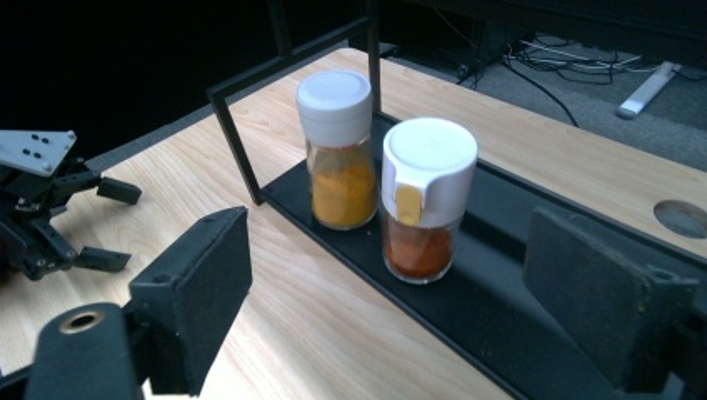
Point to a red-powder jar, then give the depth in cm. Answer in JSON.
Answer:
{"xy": [426, 200], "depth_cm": 21.9}

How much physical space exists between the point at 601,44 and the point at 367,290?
25.8cm

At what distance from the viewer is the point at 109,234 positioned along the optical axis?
1.276 ft

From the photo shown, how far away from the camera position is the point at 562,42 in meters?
1.920

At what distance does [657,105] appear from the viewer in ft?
4.900

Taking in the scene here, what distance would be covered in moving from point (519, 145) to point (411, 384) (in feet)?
1.026

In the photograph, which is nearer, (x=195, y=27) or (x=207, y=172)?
(x=207, y=172)

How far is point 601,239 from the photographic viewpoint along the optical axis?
76 mm

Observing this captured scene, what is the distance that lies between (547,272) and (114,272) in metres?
0.384

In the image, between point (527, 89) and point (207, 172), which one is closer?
point (207, 172)

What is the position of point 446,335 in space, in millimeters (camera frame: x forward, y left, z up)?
(270, -70, -101)

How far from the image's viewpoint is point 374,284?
30.4 centimetres

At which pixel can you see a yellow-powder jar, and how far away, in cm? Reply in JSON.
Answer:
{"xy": [337, 150], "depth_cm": 28.1}

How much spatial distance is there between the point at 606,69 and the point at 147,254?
6.776ft

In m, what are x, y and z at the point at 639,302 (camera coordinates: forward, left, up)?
(0.064, -0.051, -0.018)

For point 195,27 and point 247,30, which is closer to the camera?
point 195,27

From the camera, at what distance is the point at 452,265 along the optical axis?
31.6cm

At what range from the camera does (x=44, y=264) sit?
0.299 m

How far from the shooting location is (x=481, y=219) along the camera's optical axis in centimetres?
34.9
